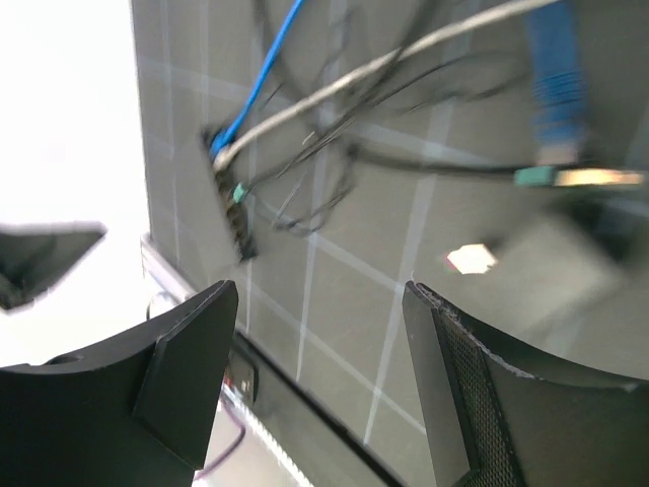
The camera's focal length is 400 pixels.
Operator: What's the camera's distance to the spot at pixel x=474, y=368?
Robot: 3.2 inches
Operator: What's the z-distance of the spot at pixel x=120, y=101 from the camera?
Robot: 25.3 inches
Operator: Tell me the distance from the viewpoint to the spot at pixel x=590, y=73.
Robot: 7.3 inches
